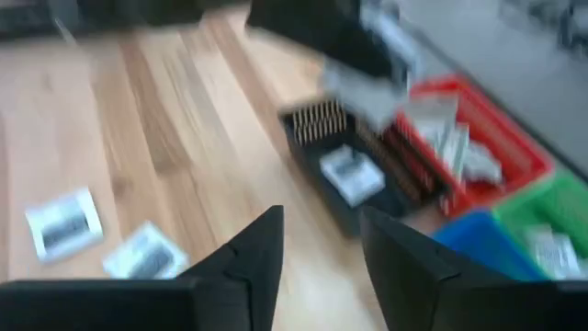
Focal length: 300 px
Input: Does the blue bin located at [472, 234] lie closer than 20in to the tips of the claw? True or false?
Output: True
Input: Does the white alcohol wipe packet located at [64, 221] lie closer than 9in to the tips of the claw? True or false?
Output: False
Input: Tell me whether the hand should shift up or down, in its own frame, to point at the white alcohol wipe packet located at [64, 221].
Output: Down
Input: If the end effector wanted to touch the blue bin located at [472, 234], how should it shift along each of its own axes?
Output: Right by 5.9in, down by 3.8in and forward by 5.3in
